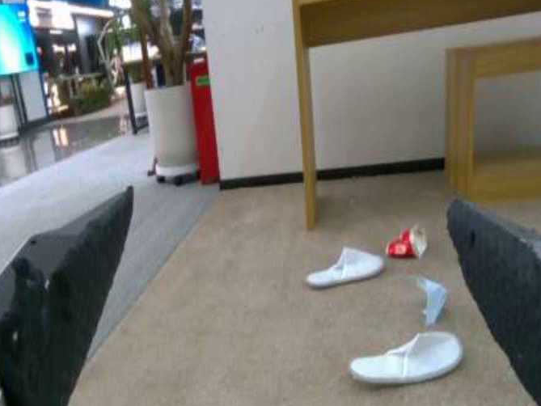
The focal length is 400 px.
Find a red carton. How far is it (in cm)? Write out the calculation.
Position in the image: (405, 243)
Edges: (389, 243), (426, 243)
Apparent size = 426 - 389 = 37 px
True size ≈ 11.5 cm
Distance = focal length * true size / apparent size = 400 * 11.5 / 37 = 124.3 cm
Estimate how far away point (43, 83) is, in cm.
644.7
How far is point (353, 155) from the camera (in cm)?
208.6
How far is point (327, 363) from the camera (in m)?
0.900
